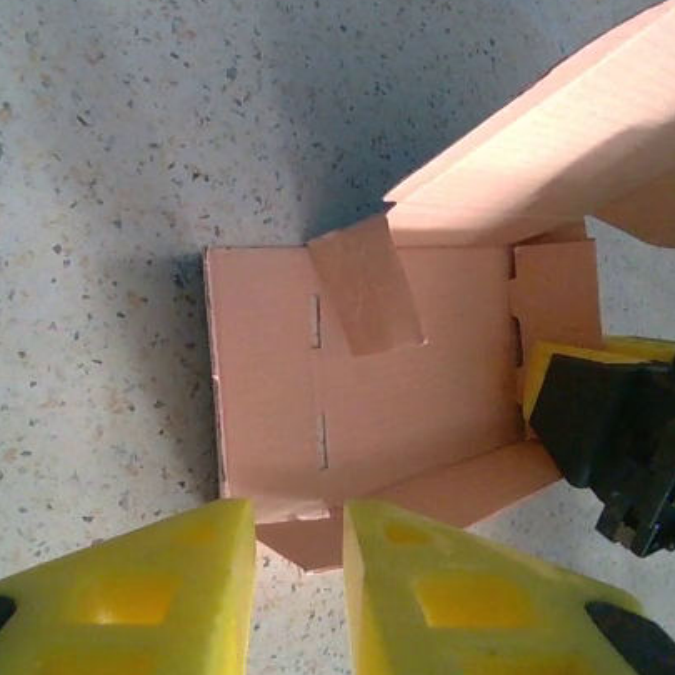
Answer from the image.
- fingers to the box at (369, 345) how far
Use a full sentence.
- The straight-line distance between the gripper tips and the box is 14.1 cm.
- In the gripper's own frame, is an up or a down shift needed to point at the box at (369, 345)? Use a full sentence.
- To aim directly at the box at (369, 345), the end effector must shift, in its own frame, down.
